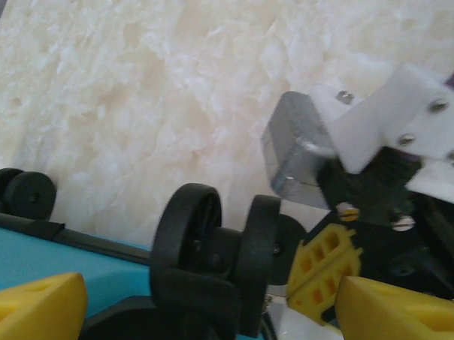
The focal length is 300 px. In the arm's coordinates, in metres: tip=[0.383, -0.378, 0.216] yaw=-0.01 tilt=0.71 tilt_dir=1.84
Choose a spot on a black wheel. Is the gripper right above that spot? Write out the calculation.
Black wheel: pixel (30, 194)
Where the gripper would land: (211, 289)
Offset right in the picture ≈ -0.237 m
Offset up in the picture ≈ 0.067 m
Picture right, in the arm's axes = (cos(yaw), sin(yaw)) = (cos(-0.01), sin(-0.01)) = (1.000, -0.010)
Picture up, in the arm's axes = (-sin(yaw), cos(yaw)) = (0.010, 1.000)
Move = offset right · picture right + offset up · picture up = -0.237 · (1.000, -0.010) + 0.067 · (0.010, 1.000) = (-0.236, 0.069) m
New position = tip + move = (0.383, -0.378) + (-0.236, 0.069) = (0.147, -0.309) m
Length of the move = √((-0.236)² + 0.069²) = 0.246 m
Lined up (within 0.02 m)? 0.246 ≥ 0.02, so no
